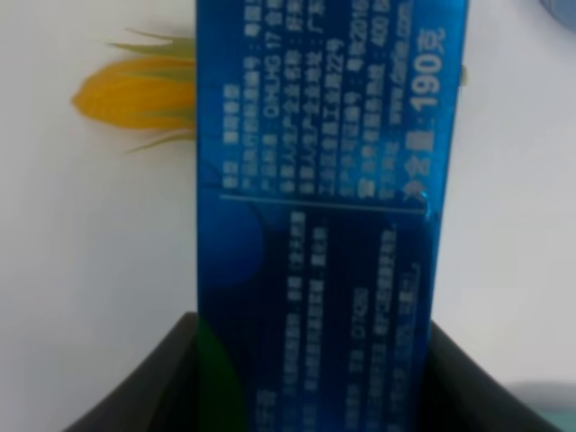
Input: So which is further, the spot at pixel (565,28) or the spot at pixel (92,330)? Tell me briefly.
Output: The spot at pixel (565,28), by depth.
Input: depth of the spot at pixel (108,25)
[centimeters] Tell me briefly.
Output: Looks like 31.1cm.
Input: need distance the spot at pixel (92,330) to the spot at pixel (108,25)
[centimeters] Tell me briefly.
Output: They're about 25.2cm apart.
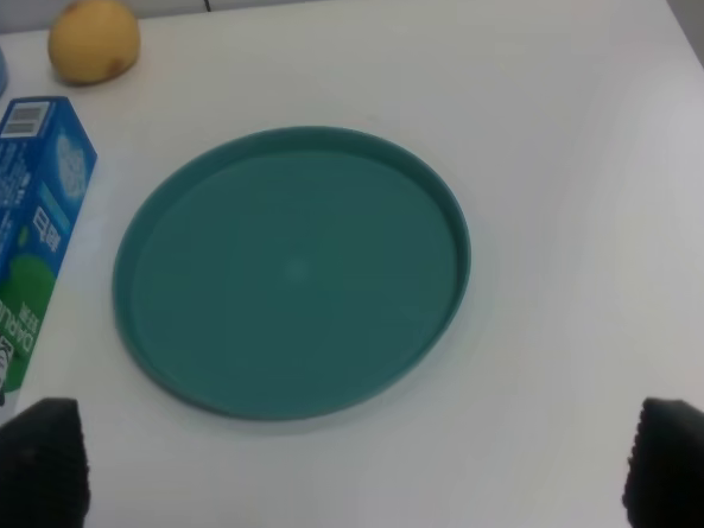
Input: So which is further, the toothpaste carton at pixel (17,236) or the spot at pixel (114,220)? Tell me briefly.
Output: The spot at pixel (114,220), by depth.
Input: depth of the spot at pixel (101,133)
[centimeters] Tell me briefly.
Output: Looks like 56.6cm.
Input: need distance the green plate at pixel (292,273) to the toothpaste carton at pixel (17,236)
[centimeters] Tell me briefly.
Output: They're about 16.8cm apart.
